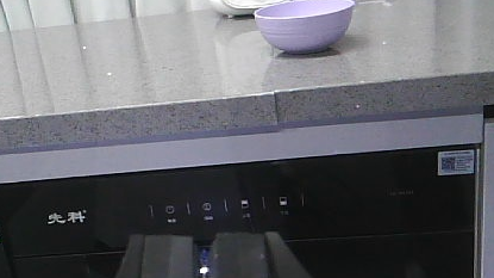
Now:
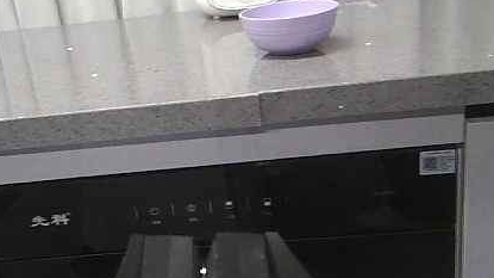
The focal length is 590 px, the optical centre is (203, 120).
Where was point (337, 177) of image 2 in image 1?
[353, 176]
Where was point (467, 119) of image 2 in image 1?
[485, 119]
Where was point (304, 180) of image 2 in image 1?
[319, 179]
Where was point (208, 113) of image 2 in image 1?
[224, 112]
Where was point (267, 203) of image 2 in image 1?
[282, 202]
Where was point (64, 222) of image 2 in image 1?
[80, 219]
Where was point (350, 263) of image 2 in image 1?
[366, 263]
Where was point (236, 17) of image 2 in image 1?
[250, 16]
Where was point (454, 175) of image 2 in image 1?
[472, 176]
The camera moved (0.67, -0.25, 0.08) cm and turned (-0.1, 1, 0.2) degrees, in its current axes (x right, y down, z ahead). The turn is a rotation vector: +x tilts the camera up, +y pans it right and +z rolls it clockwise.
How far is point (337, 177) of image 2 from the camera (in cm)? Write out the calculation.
Same point in image 1: (353, 176)
Lens distortion: small
With the camera's turn undone = (353, 176) rotated by (0.1, -1, -0.2) degrees = (342, 174)
Parallax in x = 342 - 337 = 5 px, too small to triangulate
Depth by eye ~ 70.8 cm
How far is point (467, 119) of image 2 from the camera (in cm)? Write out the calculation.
Same point in image 1: (485, 119)
Lens distortion: small
With the camera's turn undone = (485, 119) rotated by (0.1, -1, -0.2) degrees = (472, 117)
Parallax in x = 472 - 467 = 5 px, too small to triangulate
Depth by eye ~ 67.0 cm
